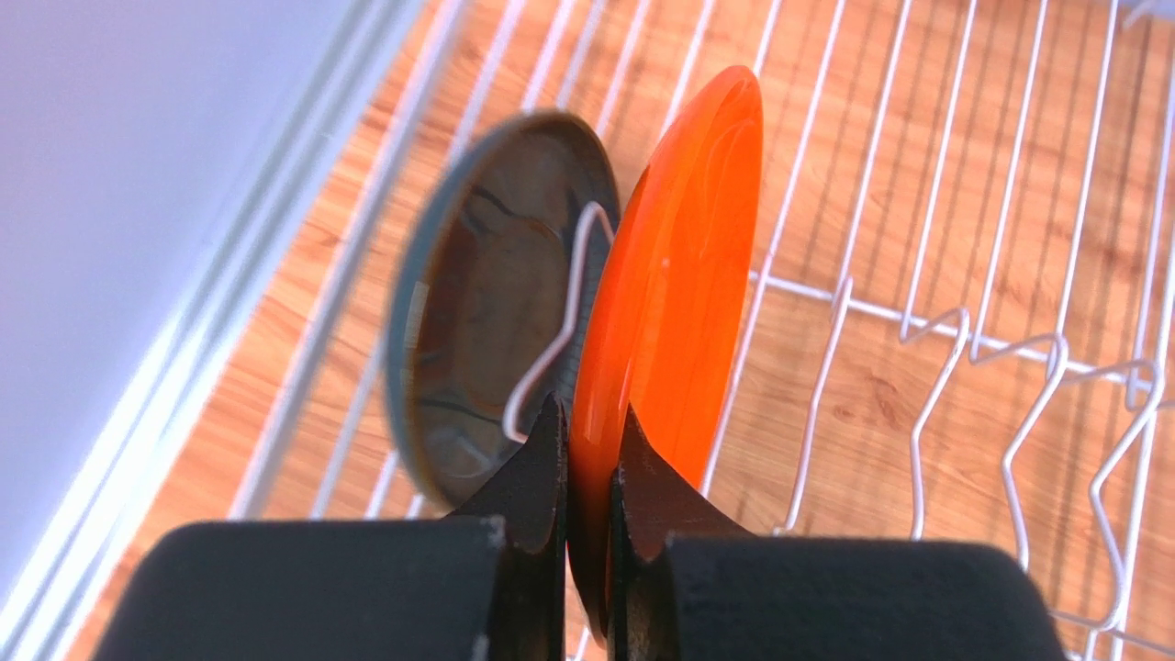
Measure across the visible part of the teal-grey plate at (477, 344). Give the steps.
Physical span ≈ 12.1 cm
Edges: (439, 504), (544, 111)
Span in pixels = sqrt((544 - 439)^2 + (504 - 111)^2) = 407 px
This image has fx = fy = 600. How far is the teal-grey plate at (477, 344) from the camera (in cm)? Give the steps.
Distance from the camera = focal length * physical span / span in pixels = 600 * 12.1 / 407 = 17.8 cm
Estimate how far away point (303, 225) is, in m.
0.294
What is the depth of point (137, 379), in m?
0.325
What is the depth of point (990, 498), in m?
0.257
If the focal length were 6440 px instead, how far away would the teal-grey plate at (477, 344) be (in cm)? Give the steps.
Distance from the camera = focal length * physical span / span in pixels = 6440 * 12.1 / 407 = 191.5 cm
